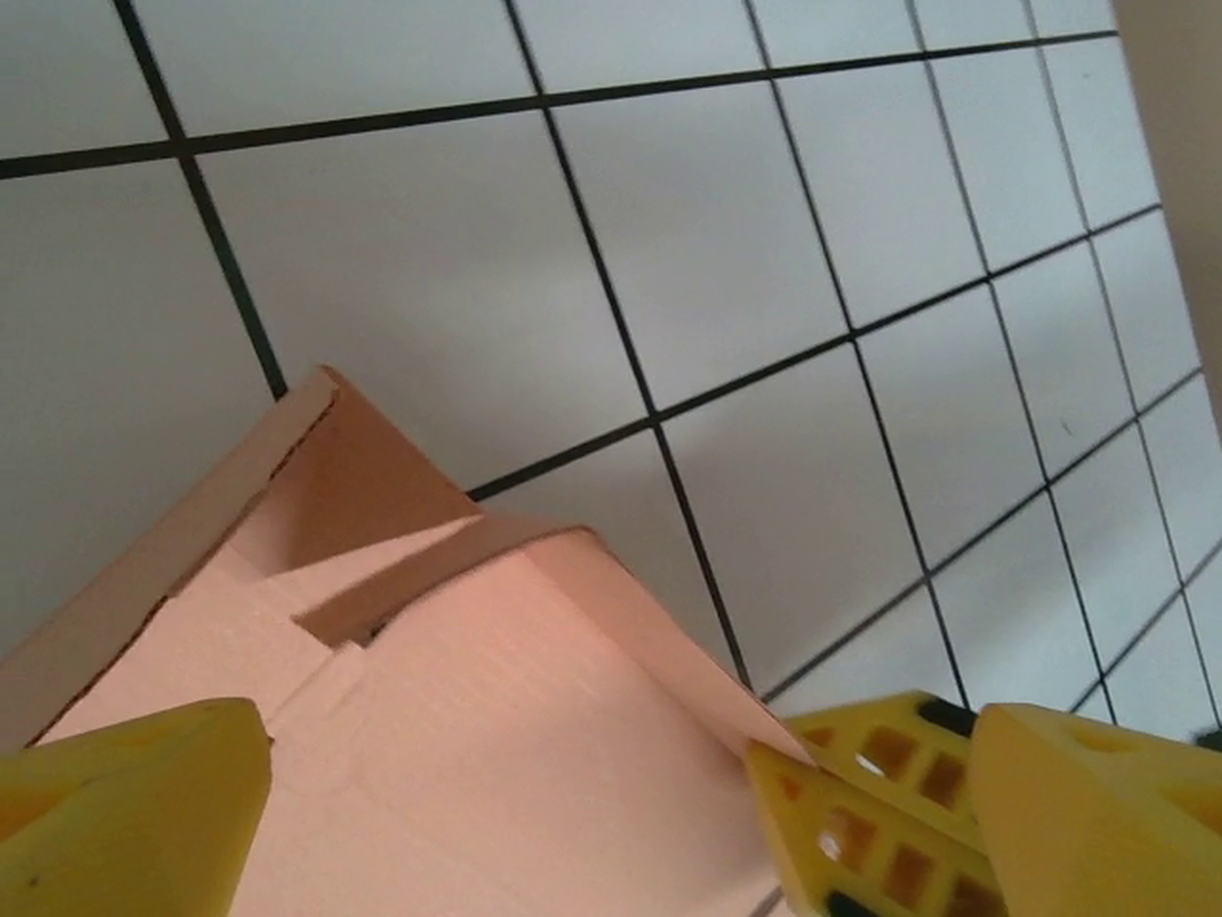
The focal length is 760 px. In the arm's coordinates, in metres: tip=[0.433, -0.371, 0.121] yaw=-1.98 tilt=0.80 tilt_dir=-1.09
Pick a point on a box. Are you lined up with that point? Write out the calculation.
Box: pixel (506, 740)
Going straight down, the gripper lands at: (388, 657)
Error right in the picture ≈ 0.031 m
Error up in the picture ≈ -0.022 m
Picture right, in the arm's axes = (cos(yaw), sin(yaw)) = (cos(-1.98), sin(-1.98)) = (-0.398, -0.917)
Picture up, in the arm's axes = (-sin(yaw), cos(yaw)) = (0.917, -0.398)
Move = error right · picture right + error up · picture up = 0.031 · (-0.398, -0.917) + (-0.022) · (0.917, -0.398) = (-0.033, -0.020) m
Goal = tip + move = (0.433, -0.371) + (-0.033, -0.020) = (0.400, -0.391) m
Length of the move = √((-0.033)² + (-0.020)²) = 0.039 m
Lined up (within 0.02 m)? 0.039 ≥ 0.02, so no
